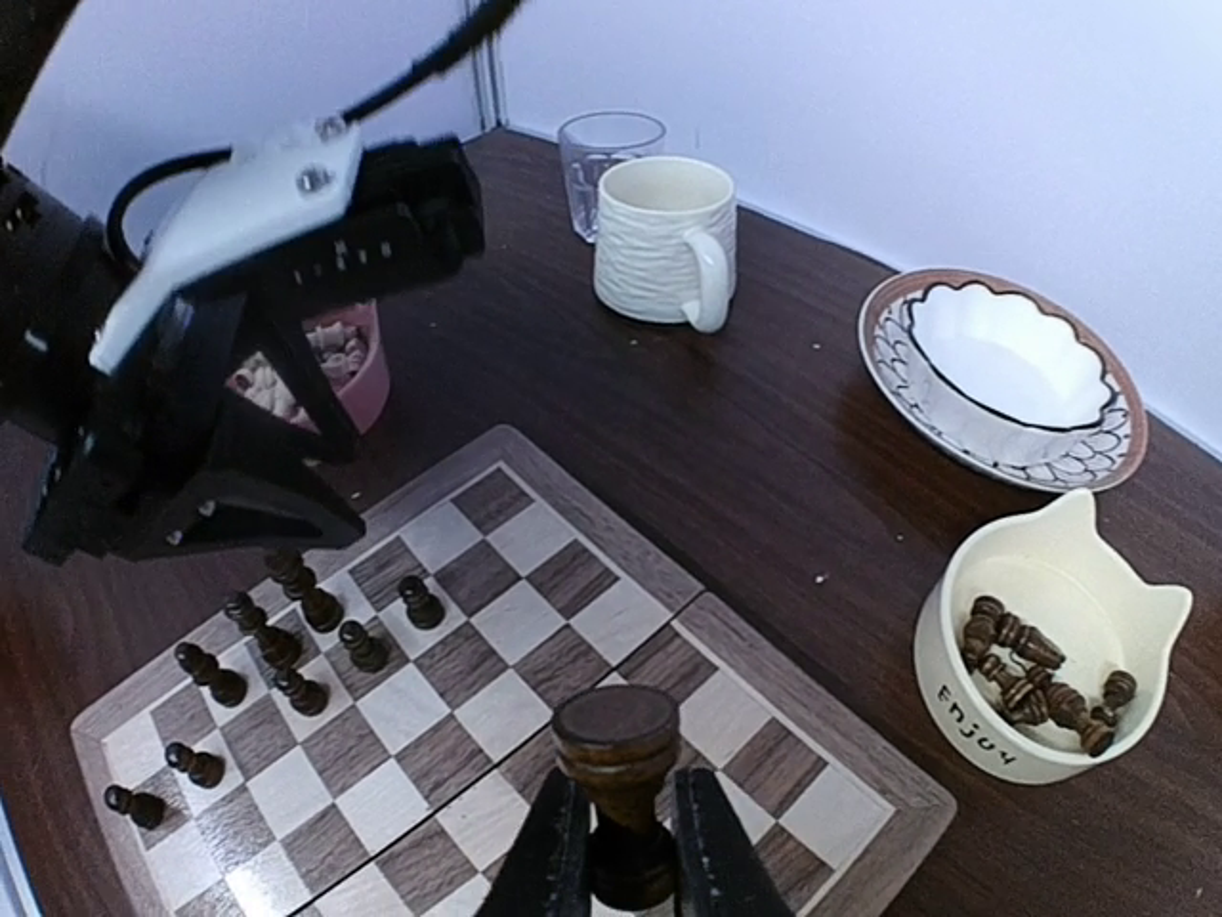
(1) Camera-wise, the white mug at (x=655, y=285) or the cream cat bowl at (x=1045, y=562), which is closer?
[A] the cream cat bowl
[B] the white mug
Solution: A
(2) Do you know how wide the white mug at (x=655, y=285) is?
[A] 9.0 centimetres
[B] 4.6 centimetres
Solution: A
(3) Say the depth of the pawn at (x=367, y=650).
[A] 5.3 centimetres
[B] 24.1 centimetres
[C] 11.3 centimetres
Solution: B
